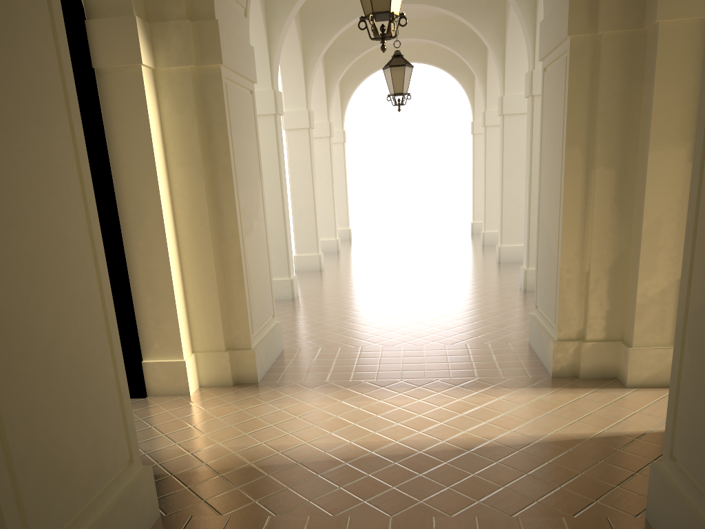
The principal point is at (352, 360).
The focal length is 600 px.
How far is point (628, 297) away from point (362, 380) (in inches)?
123

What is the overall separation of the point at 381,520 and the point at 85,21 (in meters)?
5.61

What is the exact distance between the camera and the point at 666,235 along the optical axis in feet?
20.0

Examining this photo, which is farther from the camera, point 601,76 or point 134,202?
point 134,202

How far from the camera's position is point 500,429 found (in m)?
5.70

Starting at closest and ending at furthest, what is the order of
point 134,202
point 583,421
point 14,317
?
point 14,317 < point 583,421 < point 134,202

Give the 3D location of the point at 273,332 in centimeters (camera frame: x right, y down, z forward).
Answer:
(-108, -39, 826)

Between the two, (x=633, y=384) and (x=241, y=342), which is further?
(x=241, y=342)

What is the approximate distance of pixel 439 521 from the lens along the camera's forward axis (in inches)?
168

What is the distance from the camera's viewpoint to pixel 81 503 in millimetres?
3598

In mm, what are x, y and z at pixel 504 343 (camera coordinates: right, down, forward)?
(2132, -244, 8466)

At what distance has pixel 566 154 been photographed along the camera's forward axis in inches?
250

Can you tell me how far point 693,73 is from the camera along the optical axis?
566 centimetres

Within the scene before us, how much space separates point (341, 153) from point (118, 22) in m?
17.2

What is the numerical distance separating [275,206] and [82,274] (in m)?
8.64

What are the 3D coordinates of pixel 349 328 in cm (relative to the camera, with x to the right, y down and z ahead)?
(-5, -52, 978)

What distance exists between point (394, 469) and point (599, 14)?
190 inches

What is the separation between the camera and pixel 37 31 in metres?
3.29

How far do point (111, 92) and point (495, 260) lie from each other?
11.7 meters

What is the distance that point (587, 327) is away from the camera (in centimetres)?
676

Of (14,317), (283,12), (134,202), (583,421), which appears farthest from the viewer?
(283,12)

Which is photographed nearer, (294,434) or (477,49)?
(294,434)

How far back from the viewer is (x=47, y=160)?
11.0ft
